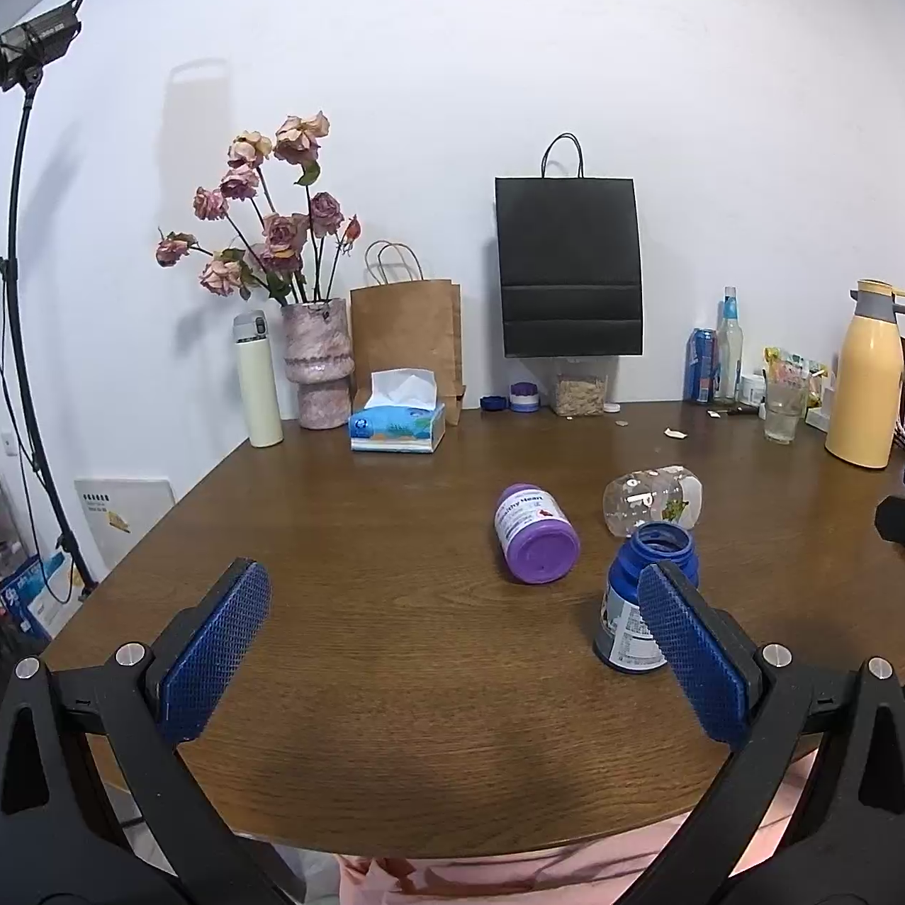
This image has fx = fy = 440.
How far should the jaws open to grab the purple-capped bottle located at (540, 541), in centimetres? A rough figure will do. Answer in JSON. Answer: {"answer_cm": 6}
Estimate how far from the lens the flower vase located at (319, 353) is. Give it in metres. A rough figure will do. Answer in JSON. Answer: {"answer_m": 0.75}
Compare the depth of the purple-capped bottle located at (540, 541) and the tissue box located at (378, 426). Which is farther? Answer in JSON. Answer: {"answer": "tissue box"}
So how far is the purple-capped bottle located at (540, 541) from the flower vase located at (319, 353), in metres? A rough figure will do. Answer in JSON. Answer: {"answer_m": 0.56}
